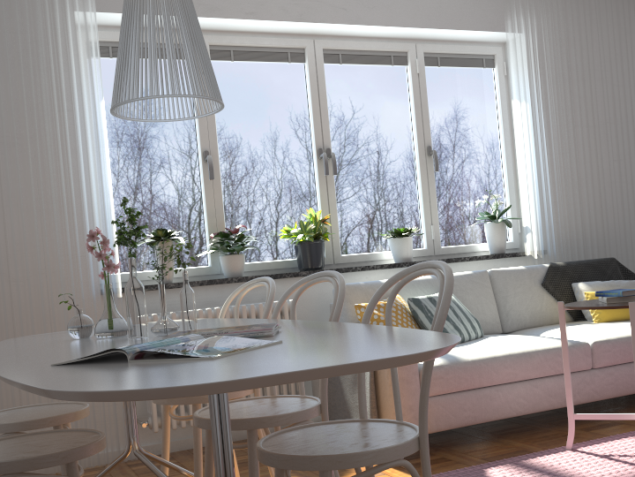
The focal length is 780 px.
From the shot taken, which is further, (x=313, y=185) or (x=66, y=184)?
(x=313, y=185)

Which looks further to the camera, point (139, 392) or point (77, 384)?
point (77, 384)

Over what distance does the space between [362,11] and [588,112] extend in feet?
6.03

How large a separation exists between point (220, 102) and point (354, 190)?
319 cm

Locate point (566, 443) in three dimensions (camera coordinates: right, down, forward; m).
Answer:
(1.13, 0.93, 3.52)

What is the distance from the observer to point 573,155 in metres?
5.51

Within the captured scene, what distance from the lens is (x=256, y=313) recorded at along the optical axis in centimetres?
438

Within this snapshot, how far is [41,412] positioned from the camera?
274 centimetres

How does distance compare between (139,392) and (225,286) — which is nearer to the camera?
(139,392)

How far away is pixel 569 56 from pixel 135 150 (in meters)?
3.10

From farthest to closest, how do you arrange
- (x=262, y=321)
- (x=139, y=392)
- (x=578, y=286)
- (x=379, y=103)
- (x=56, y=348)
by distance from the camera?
(x=379, y=103), (x=578, y=286), (x=262, y=321), (x=56, y=348), (x=139, y=392)

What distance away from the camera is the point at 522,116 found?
5343mm

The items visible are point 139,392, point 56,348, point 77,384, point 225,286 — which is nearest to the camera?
point 139,392

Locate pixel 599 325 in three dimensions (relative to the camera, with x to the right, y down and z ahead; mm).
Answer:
(1638, 505, 4531)

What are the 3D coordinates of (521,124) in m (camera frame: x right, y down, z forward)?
(1.39, -0.77, 5.36)

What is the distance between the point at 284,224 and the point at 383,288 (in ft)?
9.39

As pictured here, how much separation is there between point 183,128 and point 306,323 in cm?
277

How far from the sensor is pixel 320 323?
2184 mm

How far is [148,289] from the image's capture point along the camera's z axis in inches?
169

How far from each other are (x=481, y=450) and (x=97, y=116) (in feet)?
8.65

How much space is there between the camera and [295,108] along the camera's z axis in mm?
5051

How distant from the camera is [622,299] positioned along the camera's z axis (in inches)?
131

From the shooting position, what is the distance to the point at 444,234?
5433 mm
